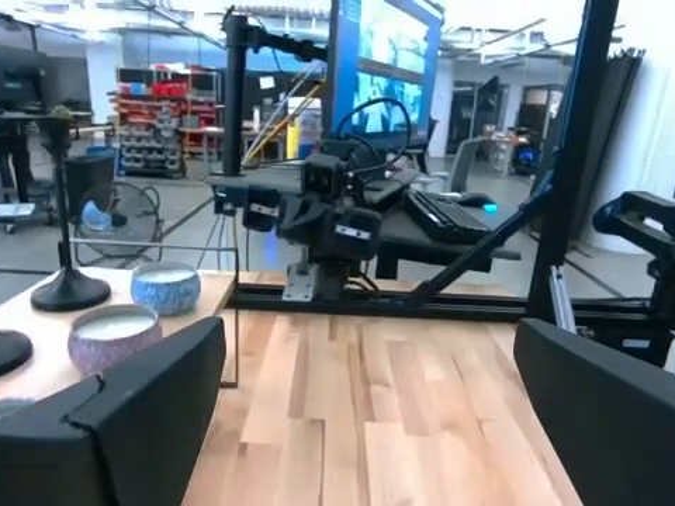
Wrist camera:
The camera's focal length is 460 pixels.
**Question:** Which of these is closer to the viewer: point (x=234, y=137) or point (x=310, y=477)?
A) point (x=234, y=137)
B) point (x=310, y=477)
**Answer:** B

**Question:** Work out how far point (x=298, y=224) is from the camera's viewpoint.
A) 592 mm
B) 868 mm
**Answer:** A

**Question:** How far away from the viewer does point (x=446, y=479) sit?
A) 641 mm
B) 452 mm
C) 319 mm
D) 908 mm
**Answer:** B

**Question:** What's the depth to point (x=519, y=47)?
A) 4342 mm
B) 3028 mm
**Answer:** A

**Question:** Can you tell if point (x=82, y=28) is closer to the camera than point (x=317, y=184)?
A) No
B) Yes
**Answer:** A

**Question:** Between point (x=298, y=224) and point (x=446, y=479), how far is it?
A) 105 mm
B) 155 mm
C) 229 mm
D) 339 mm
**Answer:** D

